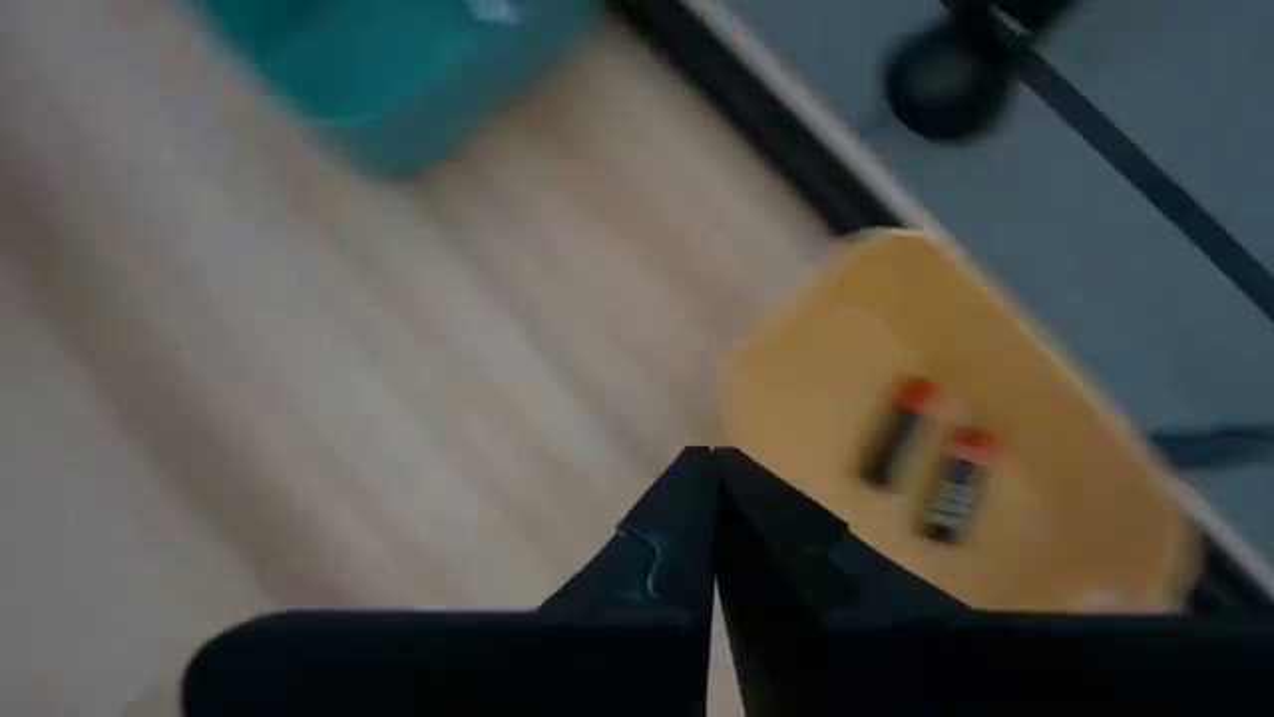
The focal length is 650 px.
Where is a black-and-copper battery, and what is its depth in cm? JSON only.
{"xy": [970, 451], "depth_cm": 26.1}
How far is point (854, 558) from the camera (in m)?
0.067
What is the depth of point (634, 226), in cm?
28.2
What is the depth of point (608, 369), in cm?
27.0
